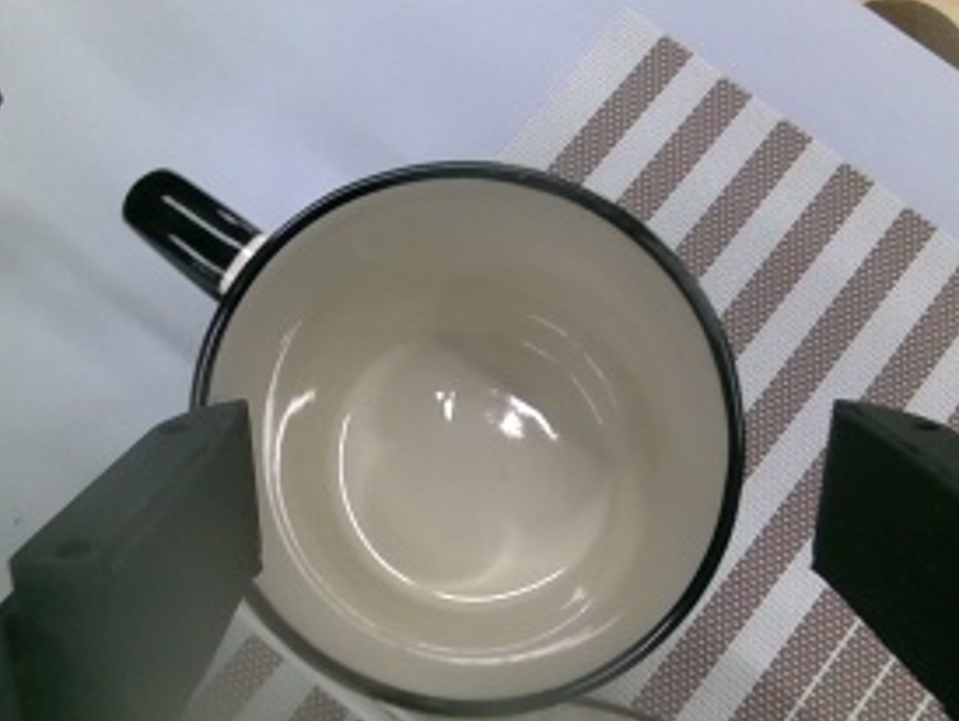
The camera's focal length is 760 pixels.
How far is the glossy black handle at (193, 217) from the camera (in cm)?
14.6
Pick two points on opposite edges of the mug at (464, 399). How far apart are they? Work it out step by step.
True size: about 8.7 cm
Edges: (393, 174), (559, 698)
Size in pixels = sqrt((559 - 393)^2 + (698 - 174)^2) = 550 px
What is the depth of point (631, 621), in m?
0.123
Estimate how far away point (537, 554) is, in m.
0.207
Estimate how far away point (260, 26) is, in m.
0.241
